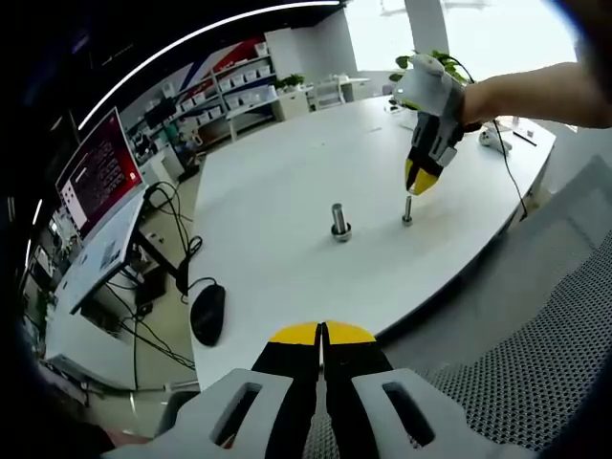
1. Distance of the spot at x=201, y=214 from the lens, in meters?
0.535 m
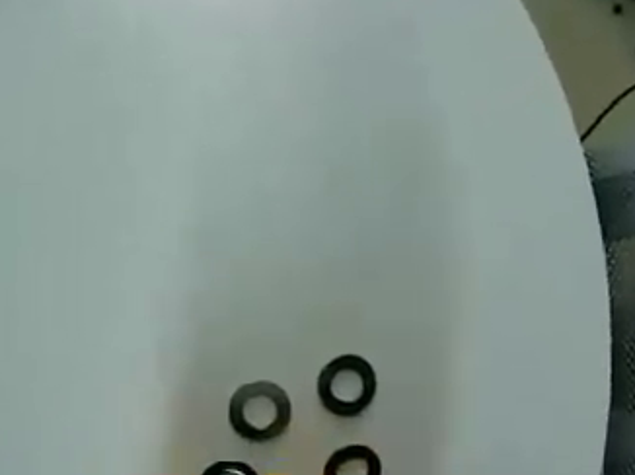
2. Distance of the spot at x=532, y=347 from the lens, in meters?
0.141 m
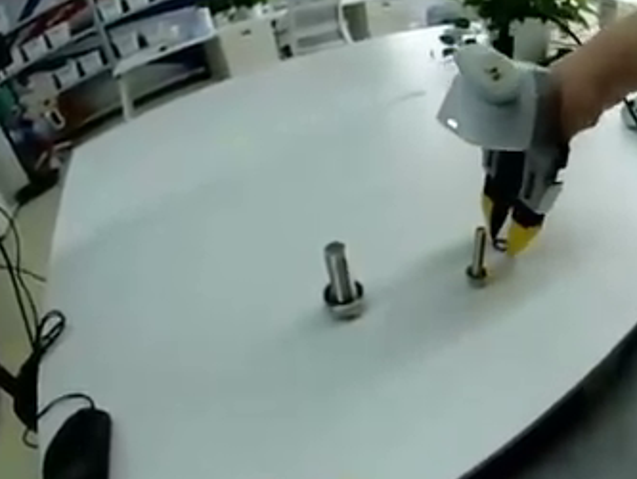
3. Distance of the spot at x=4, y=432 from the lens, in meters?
1.195 m
